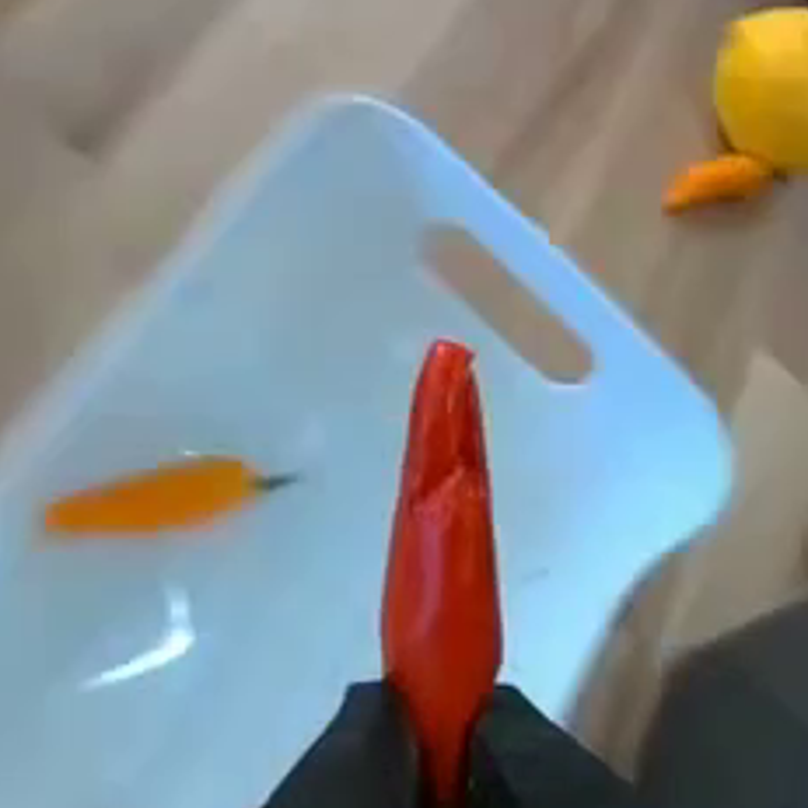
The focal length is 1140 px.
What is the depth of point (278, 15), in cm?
36.3
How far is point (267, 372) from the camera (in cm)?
31.3
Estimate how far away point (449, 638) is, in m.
0.099
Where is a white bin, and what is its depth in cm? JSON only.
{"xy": [253, 365], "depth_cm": 31.2}
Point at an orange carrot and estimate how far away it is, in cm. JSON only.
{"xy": [152, 494], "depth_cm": 28.7}
